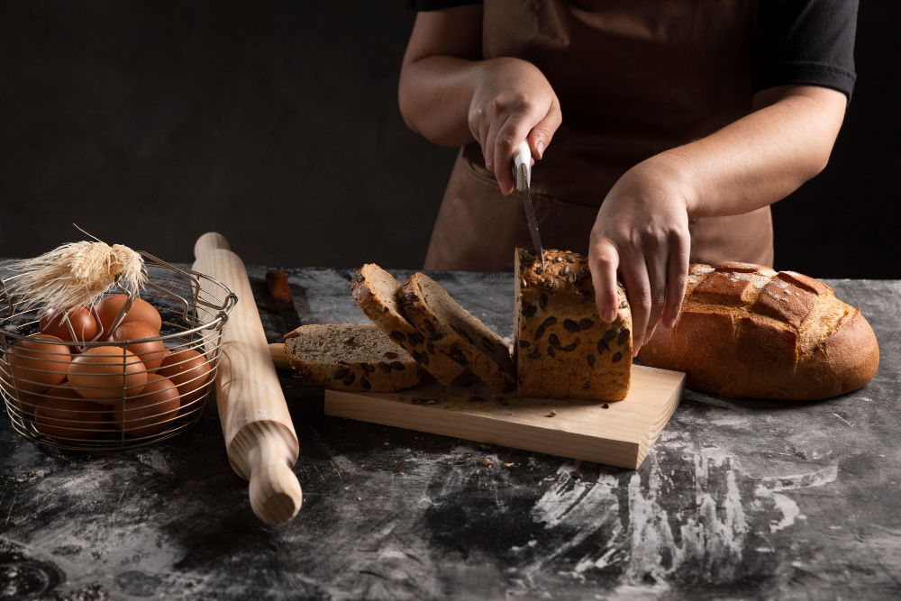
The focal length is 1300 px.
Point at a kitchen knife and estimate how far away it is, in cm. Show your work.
Location: (526, 191)
Edge pixels: (519, 143), (542, 268)
Size in pixels = √((542 − 519)² + (268 − 143)²) = 127 px
Physical size ≈ 10.5 cm
Distance = focal length × physical size ÷ size in pixels = 1300 × 10.5 ÷ 127 = 107.5 cm
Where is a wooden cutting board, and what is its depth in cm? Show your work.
Location: (528, 416)
Edge pixels: (325, 411), (666, 422)
Size in pixels = √((666 − 325)² + (422 − 411)²) = 341 px
Physical size ≈ 27.4 cm
Distance = focal length × physical size ÷ size in pixels = 1300 × 27.4 ÷ 341 = 104.5 cm
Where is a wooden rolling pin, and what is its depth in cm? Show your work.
Location: (252, 394)
Edge pixels: (212, 232), (279, 521)
Size in pixels = √((279 − 212)² + (521 − 232)²) = 297 px
Physical size ≈ 22.2 cm
Distance = focal length × physical size ÷ size in pixels = 1300 × 22.2 ÷ 297 = 97.2 cm
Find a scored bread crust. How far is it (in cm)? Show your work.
Location: (766, 336)
Edge pixels: (658, 329), (878, 349)
Size in pixels = √((878 − 658)² + (349 − 329)²) = 221 px
Physical size ≈ 19.2 cm
Distance = focal length × physical size ÷ size in pixels = 1300 × 19.2 ÷ 221 = 112.9 cm
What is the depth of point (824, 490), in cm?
97.9
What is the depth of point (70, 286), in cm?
98.4
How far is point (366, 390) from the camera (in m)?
1.08
